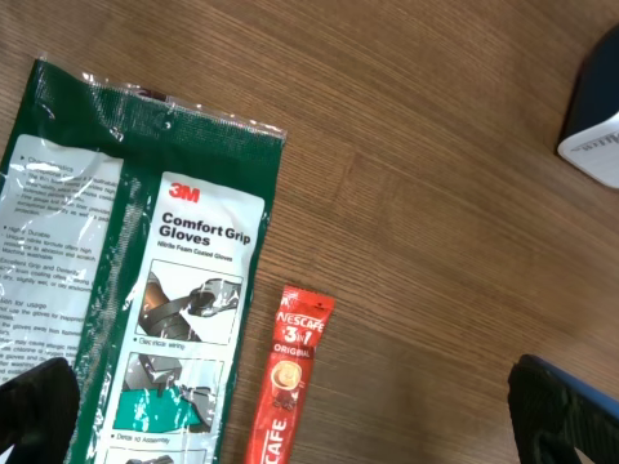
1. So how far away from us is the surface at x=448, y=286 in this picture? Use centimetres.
Close to 29.8 centimetres.
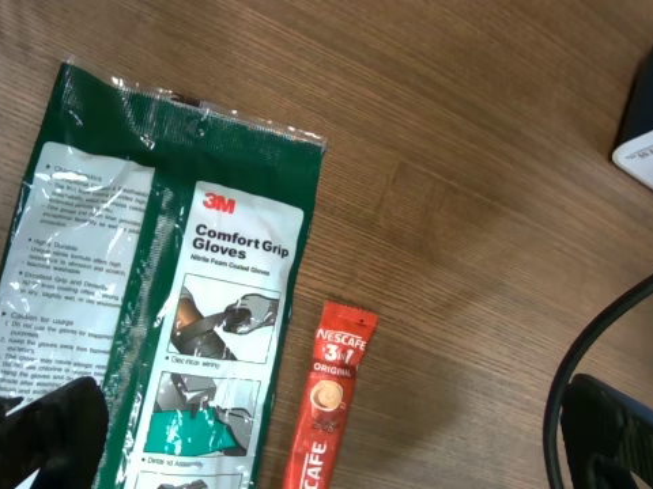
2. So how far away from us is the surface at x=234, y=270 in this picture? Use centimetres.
Close to 22.4 centimetres.
